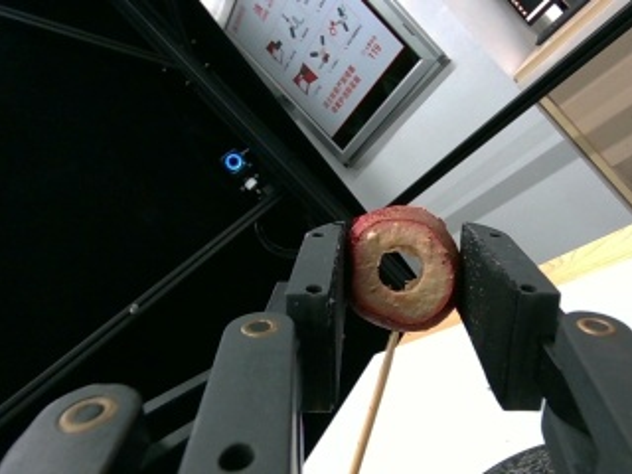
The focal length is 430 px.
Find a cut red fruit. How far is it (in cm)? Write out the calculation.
Pixel: (397, 230)
Edge pixels: (403, 206), (403, 330)
Size in pixels = 330 - 206 = 124 px
Actual size ≈ 3.1 cm
Distance from the camera = focal length * actual size / size in pixels = 430 * 3.1 / 124 = 10.8 cm
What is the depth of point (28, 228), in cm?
115.8
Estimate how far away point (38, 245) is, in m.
1.158
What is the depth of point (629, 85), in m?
1.297
